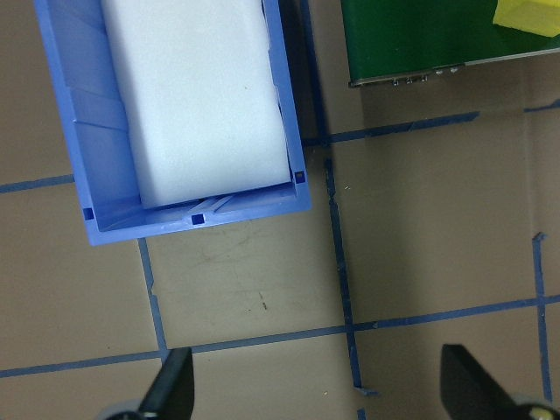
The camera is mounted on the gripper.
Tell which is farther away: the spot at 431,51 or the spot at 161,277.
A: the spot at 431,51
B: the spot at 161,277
B

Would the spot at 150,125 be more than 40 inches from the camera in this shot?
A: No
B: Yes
A

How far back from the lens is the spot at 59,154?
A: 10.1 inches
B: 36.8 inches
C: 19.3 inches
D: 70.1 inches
C

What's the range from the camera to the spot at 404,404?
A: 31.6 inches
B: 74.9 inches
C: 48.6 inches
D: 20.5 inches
D

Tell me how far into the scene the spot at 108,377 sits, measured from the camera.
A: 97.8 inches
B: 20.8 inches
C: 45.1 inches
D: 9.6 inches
B

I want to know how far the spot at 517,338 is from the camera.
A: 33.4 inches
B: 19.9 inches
B

